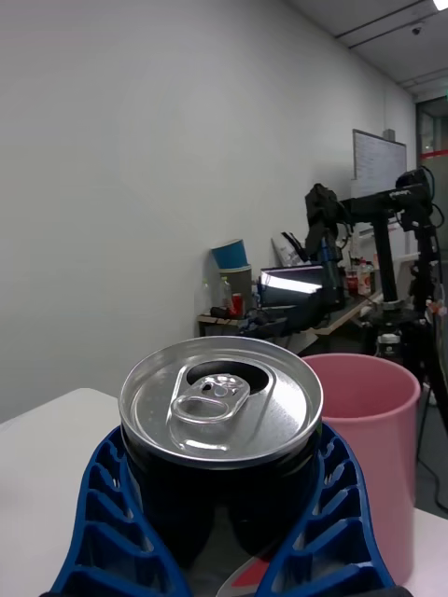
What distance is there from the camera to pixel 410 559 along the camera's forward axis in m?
0.404

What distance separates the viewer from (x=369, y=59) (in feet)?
13.278

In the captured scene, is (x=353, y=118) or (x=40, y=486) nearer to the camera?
(x=40, y=486)

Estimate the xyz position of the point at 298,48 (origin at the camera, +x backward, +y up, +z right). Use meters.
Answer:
(-2.880, 2.019, 0.620)

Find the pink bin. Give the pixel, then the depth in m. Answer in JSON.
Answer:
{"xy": [373, 448], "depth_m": 0.346}

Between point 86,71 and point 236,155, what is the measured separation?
1047 millimetres

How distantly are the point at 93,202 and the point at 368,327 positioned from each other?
123.9 centimetres

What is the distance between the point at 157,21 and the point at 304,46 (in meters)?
1.686

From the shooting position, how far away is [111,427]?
2.638ft

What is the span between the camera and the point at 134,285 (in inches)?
69.29

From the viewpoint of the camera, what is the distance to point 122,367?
67.97 inches

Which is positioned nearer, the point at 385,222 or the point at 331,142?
the point at 385,222

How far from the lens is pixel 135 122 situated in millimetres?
1724

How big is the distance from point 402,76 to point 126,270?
4955 mm

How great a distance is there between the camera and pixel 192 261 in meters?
2.058

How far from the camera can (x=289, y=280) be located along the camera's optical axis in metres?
2.040

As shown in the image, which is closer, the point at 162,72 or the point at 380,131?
the point at 162,72

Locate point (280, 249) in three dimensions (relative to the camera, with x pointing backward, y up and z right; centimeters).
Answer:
(-275.6, 38.9, 45.1)
